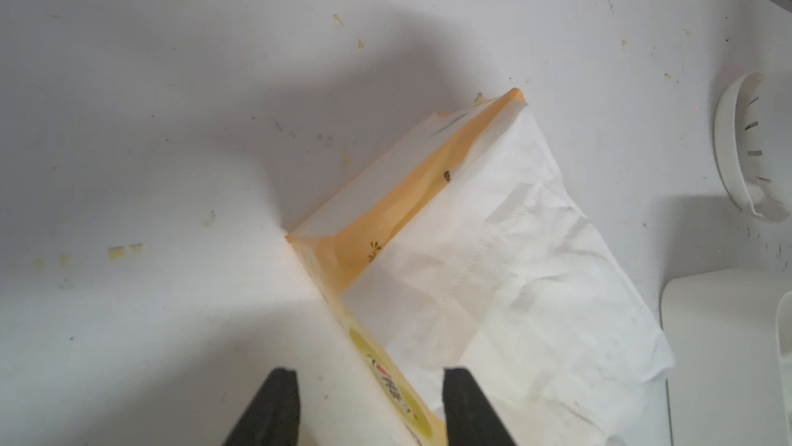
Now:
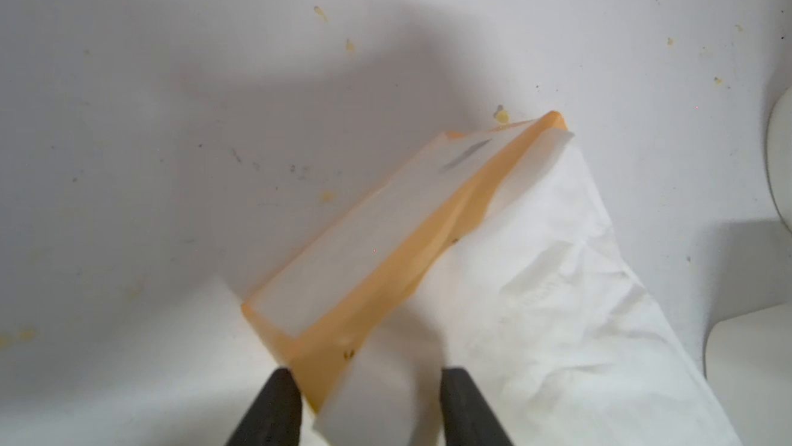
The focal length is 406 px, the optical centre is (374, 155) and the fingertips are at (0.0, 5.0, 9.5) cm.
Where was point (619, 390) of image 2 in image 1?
[574, 295]
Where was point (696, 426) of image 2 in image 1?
[630, 323]
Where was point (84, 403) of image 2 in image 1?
[175, 302]
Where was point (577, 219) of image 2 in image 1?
[534, 166]
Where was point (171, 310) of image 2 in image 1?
[234, 238]
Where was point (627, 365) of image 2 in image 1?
[579, 276]
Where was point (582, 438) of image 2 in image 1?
[548, 330]
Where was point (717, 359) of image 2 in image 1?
[671, 310]
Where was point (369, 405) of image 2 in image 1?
[389, 295]
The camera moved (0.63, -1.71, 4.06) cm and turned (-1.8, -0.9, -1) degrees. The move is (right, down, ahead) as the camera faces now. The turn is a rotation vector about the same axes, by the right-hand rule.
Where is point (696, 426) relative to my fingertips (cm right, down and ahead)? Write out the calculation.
Same point in image 1: (630, 323)
Lens distortion: small
With the camera's turn undone = (630, 323) rotated by (1.8, 0.9, 1) degrees = (633, 314)
Disparity in y = 314 − 426 = -112 px
Pixels from centre = 314 − 155 = 159 px
Depth = (focal length × move down − pixels from centre × move ahead) ÷ disparity = (406 × (-1.71) − 159 × 4.06) ÷ (-112) = (-694.26 − 645.54) ÷ (-112) = -1339.8 ÷ (-112) = 12.0 cm
Right of the camera ≈ 9.6 cm
Down from the camera ≈ 7.5 cm
From the fingertips = (right, down, depth) − fingertips = (9.6, 7.5, 12.0) − (0.0, 5.0, 9.5) = (9.6, 2.5, 2.5) cm
Between the fingers? no
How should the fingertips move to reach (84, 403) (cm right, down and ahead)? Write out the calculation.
Same point in image 1: (175, 302)
Lens distortion: small
With the camera's turn undone = (175, 302) rotated by (1.8, 0.9, 1) degrees = (183, 283)
Disparity in y = 283 − 403 = -120 px
Pixels from centre = 283 − 155 = 128 px
Depth = (focal length × move down − pixels from centre × move ahead) ÷ disparity = (406 × (-1.71) − 128 × 4.06) ÷ (-120) = (-694.26 − 519.68) ÷ (-120) = -1213.94 ÷ (-120) = 10.1 cm
Right of the camera ≈ -7.2 cm
Down from the camera ≈ 5.8 cm
From the fingertips = (right, down, depth) − fingertips = (-7.2, 5.8, 10.1) − (0.0, 5.0, 9.5) = (-7.2, 0.8, 0.6) cm
Between the fingers? no
